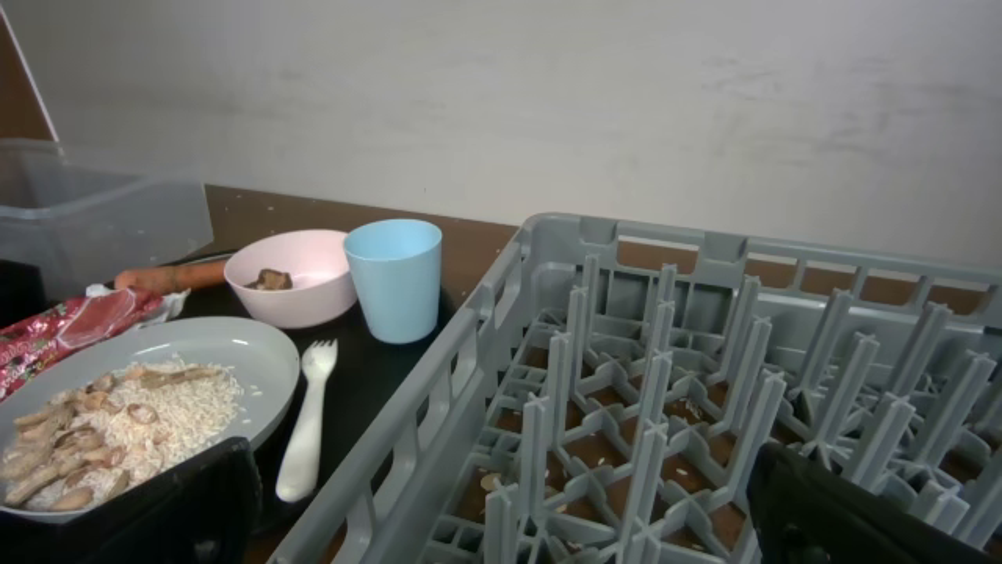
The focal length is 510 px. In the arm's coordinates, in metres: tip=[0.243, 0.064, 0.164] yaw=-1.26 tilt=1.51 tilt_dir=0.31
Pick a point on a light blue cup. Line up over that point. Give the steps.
Light blue cup: at (395, 245)
Spot straight below the gripper: below the picture
Error right in the picture ≈ -0.090 m
Error up in the picture ≈ 0.331 m
Picture right, in the arm's axes = (cos(yaw), sin(yaw)) = (cos(-1.26), sin(-1.26)) = (0.306, -0.952)
Picture up, in the arm's axes = (-sin(yaw), cos(yaw)) = (0.952, 0.306)
Move = error right × picture right + error up × picture up = -0.090 × (0.306, -0.952) + 0.331 × (0.952, 0.306) = (0.288, 0.187) m
Target = tip + move = (0.243, 0.064) + (0.288, 0.187) = (0.531, 0.251) m
Length of the move = √(0.288² + 0.187²) = 0.343 m
Lined up already (within 0.02 m)? 0.343 ≥ 0.02, so no
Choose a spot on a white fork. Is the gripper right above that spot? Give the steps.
White fork: at (301, 462)
Spot straight below the gripper: below the picture
Error right in the picture ≈ -0.118 m
Error up in the picture ≈ 0.149 m
Picture right, in the arm's axes = (cos(yaw), sin(yaw)) = (cos(-1.26), sin(-1.26)) = (0.306, -0.952)
Picture up, in the arm's axes = (-sin(yaw), cos(yaw)) = (0.952, 0.306)
Move = error right × picture right + error up × picture up = -0.118 × (0.306, -0.952) + 0.149 × (0.952, 0.306) = (0.106, 0.158) m
Target = tip + move = (0.243, 0.064) + (0.106, 0.158) = (0.349, 0.222) m
Length of the move = √(0.106² + 0.158²) = 0.190 m
Lined up (within 0.02 m)? 0.190 ≥ 0.02, so no
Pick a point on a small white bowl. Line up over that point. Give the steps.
Small white bowl: at (304, 253)
Spot straight below the gripper: below the picture
Error right in the picture ≈ -0.192 m
Error up in the picture ≈ 0.383 m
Picture right, in the arm's axes = (cos(yaw), sin(yaw)) = (cos(-1.26), sin(-1.26)) = (0.306, -0.952)
Picture up, in the arm's axes = (-sin(yaw), cos(yaw)) = (0.952, 0.306)
Move = error right × picture right + error up × picture up = -0.192 × (0.306, -0.952) + 0.383 × (0.952, 0.306) = (0.306, 0.300) m
Target = tip + move = (0.243, 0.064) + (0.306, 0.300) = (0.549, 0.364) m
Length of the move = √(0.306² + 0.300²) = 0.429 m
Lined up already (within 0.02 m)? 0.429 ≥ 0.02, so no
